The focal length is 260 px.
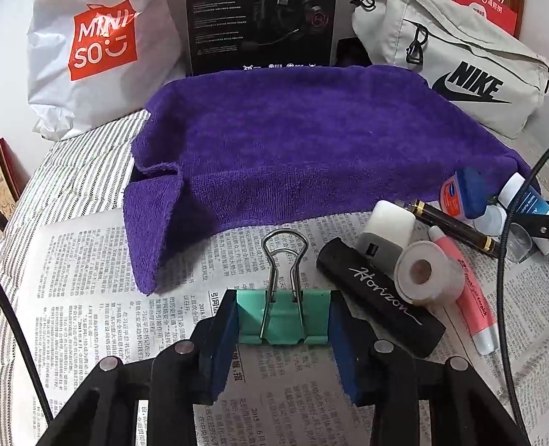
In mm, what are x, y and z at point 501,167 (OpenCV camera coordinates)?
(200, -52, 161)

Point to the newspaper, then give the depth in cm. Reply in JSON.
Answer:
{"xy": [89, 277], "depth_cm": 13.0}

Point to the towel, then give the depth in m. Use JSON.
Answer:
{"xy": [287, 142], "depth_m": 0.214}

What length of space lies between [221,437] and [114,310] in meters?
0.088

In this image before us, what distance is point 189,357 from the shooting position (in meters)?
0.067

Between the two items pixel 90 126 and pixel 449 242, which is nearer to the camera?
pixel 449 242

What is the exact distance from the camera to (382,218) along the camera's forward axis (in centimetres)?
13.0

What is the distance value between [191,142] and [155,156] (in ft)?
0.187

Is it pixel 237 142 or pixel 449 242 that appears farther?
pixel 237 142

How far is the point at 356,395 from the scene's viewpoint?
0.058 meters

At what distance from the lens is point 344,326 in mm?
83

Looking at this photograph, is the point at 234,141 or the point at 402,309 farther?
the point at 234,141

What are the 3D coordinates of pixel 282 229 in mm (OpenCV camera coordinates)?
(5, 4, 156)

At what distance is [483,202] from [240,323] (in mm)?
167

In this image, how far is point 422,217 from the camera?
15.3cm

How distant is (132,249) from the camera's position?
119mm

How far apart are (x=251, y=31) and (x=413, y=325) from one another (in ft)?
1.241

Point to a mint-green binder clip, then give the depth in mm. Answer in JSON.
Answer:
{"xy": [283, 317], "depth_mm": 105}

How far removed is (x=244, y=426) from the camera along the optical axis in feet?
0.276

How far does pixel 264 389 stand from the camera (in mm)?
97
